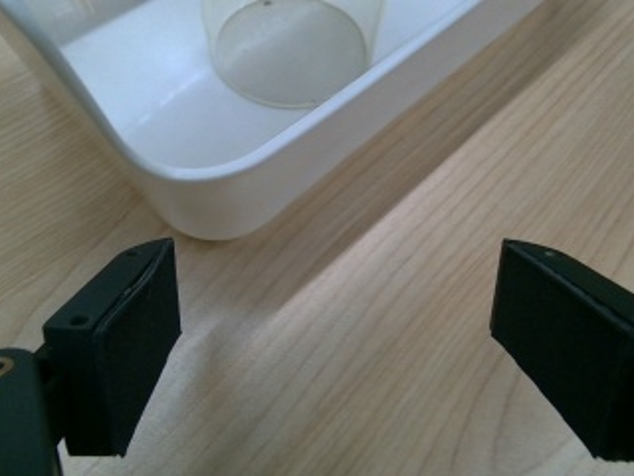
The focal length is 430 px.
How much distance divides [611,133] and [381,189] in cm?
9.7

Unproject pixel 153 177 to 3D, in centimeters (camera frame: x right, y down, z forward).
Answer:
(-3.6, -1.3, 9.2)

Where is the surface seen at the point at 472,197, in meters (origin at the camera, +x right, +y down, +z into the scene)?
(0.056, -0.015, 0.157)

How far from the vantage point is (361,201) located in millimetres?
153

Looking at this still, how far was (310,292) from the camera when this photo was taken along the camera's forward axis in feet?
0.453

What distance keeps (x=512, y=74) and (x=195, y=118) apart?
13.2 cm

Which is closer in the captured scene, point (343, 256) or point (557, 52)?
point (343, 256)

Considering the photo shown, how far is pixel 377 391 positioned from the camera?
12.7 centimetres

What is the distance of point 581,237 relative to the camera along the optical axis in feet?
0.503

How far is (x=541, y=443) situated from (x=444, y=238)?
6.6 cm

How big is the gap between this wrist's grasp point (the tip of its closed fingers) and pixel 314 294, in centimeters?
2.7

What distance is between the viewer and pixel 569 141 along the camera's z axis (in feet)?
0.559

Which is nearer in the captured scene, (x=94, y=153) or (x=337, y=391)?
(x=337, y=391)

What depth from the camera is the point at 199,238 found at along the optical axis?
0.468 ft

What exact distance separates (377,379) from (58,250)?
110 mm

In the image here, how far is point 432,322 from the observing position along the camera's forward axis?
0.137 m

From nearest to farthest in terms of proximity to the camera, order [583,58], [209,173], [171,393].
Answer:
[209,173], [171,393], [583,58]

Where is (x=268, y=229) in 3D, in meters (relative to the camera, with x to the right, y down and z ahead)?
(-0.017, -0.003, 0.146)

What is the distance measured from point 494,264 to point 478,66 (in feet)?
0.293

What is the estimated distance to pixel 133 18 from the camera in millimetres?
178

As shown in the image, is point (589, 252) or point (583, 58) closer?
point (589, 252)

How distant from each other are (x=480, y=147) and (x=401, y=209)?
0.043 m

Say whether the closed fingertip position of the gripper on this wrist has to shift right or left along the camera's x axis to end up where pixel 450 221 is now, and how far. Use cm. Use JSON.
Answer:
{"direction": "right", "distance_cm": 4.2}

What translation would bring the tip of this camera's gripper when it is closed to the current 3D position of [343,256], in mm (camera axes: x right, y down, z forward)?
(4, -1, 30)

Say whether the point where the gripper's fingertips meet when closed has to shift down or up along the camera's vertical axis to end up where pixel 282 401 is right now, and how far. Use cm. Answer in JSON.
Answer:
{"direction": "down", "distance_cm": 4.0}

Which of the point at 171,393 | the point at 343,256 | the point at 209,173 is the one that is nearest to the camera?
the point at 209,173

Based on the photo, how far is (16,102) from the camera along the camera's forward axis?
16.0 centimetres
